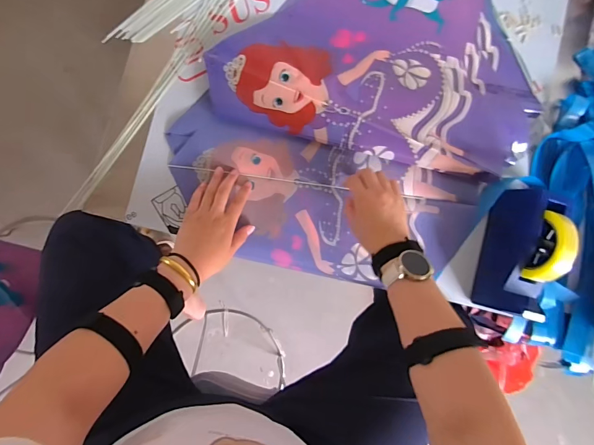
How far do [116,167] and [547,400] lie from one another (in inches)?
58.24

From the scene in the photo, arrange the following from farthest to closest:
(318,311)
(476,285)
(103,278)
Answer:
(318,311), (476,285), (103,278)

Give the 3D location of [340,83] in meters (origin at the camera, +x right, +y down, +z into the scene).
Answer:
(0.070, -0.231, 0.574)

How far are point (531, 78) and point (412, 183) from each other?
323mm

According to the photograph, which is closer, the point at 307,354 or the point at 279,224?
the point at 279,224

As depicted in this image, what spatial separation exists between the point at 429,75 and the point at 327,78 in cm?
18.7

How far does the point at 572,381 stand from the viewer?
124.2 centimetres

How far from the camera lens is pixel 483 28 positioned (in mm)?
648

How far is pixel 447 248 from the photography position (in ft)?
2.08

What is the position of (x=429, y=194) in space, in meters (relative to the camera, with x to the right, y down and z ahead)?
(0.227, -0.049, 0.621)

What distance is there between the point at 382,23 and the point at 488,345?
0.91 m

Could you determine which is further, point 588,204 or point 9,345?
point 588,204

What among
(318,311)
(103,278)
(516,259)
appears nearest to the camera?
(103,278)

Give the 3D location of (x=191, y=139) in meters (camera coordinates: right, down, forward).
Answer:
(-0.168, -0.132, 0.549)

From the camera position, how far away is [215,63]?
0.54 m

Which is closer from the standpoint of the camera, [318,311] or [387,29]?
[387,29]

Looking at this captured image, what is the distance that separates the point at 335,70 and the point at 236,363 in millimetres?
862

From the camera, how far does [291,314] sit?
1040mm

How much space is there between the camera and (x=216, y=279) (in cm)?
101.9

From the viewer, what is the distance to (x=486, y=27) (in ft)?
2.13

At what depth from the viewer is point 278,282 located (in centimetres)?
102.9

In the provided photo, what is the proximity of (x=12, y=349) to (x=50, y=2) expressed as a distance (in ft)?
3.14

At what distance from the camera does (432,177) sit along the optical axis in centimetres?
62.0
